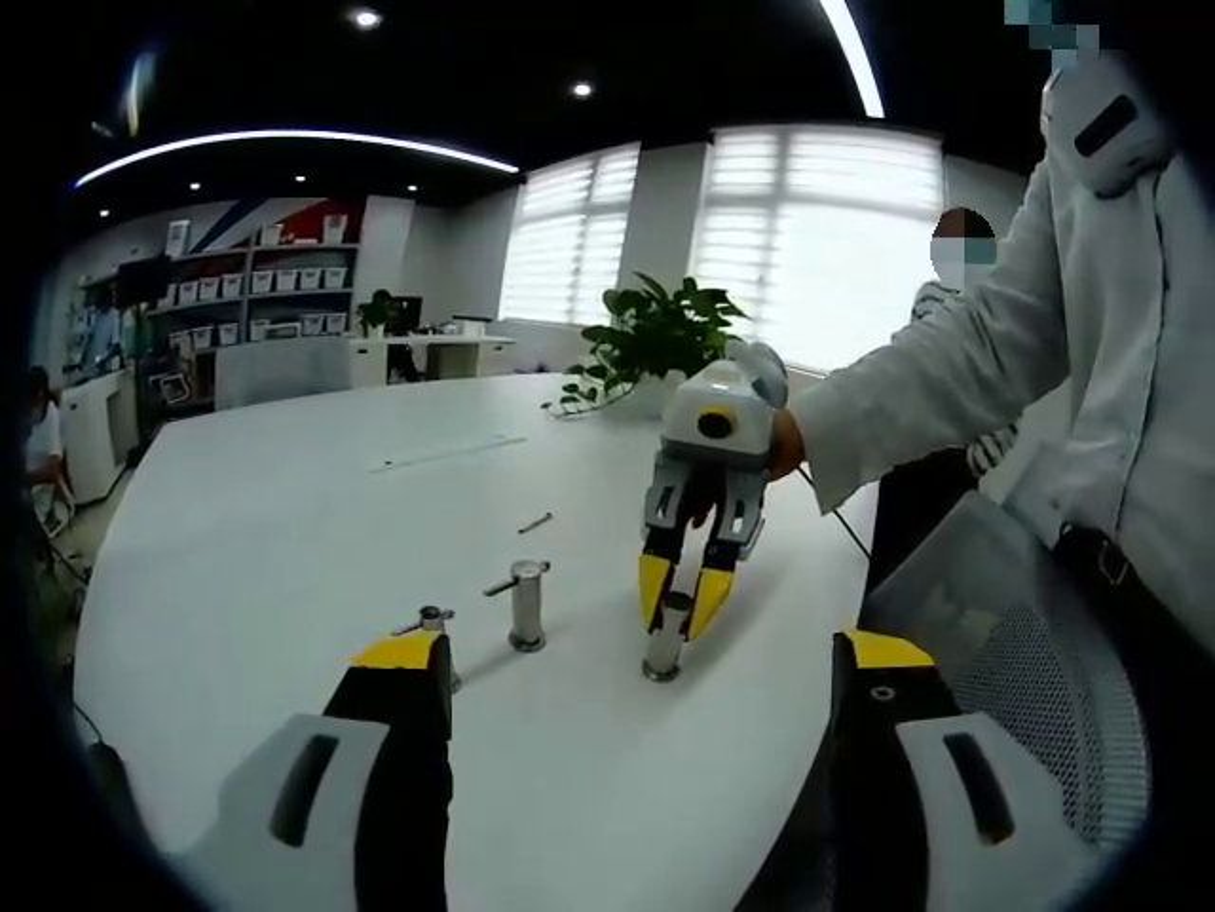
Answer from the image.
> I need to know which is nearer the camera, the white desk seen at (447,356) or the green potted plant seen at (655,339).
the green potted plant
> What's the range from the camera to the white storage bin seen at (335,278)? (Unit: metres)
3.421 metres from the camera.
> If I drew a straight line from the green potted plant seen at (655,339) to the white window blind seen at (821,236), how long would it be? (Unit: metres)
I get 2.000 metres.
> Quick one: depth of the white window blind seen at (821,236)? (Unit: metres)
Close to 2.055 metres.
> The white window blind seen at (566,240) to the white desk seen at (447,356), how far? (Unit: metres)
I get 1.570 metres.
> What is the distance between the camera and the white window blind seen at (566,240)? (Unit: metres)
About 3.362 metres.
